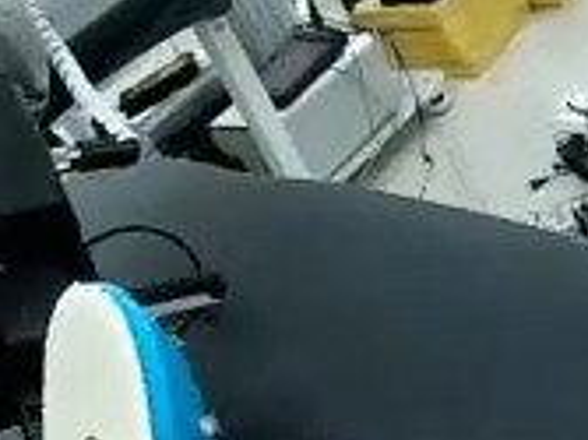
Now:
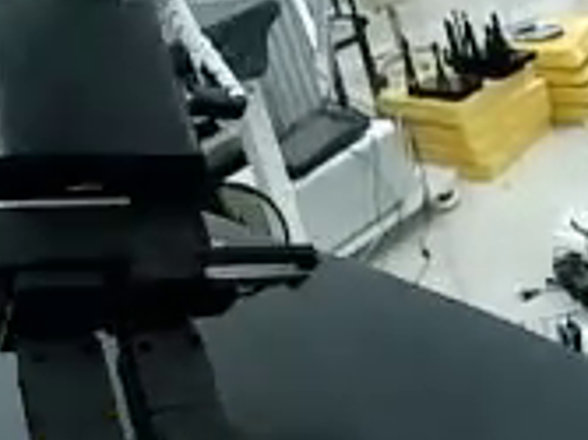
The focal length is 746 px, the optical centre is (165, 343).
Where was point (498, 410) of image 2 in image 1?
[508, 317]
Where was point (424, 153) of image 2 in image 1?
[408, 59]
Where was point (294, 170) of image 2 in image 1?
[279, 100]
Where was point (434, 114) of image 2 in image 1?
[411, 19]
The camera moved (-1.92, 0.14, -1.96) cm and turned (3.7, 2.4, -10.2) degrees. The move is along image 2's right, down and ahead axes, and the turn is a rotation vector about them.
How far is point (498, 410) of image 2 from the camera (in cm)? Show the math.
In image 1: (508, 317)
Lens distortion: too large to triangulate
Estimated depth ≈ 26.9 cm
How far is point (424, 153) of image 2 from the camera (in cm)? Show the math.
In image 1: (408, 59)
Lens distortion: too large to triangulate
Estimated depth ≈ 212.3 cm
